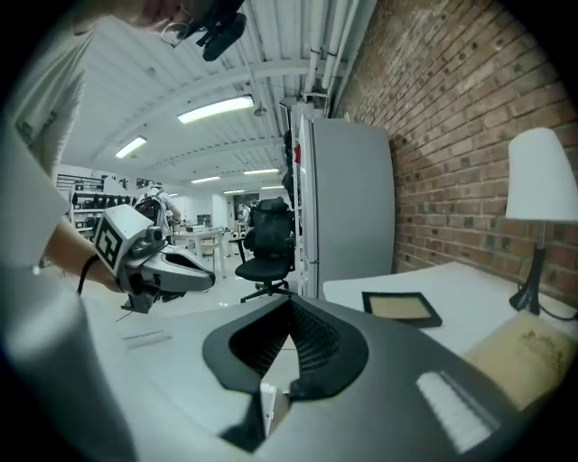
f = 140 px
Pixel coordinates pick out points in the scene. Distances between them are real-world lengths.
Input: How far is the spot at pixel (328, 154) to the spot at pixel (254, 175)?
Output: 3516 mm
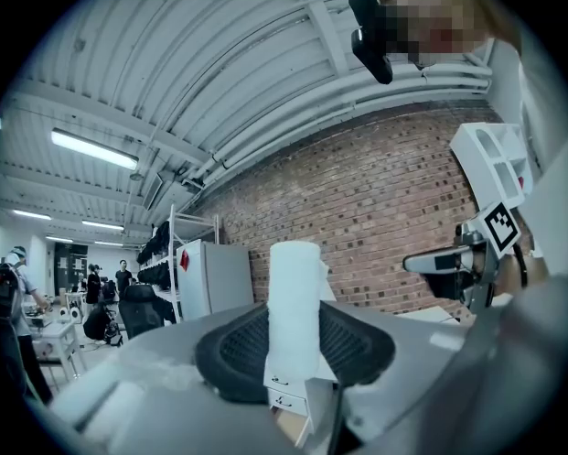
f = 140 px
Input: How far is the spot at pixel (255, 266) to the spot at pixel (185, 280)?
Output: 674 mm
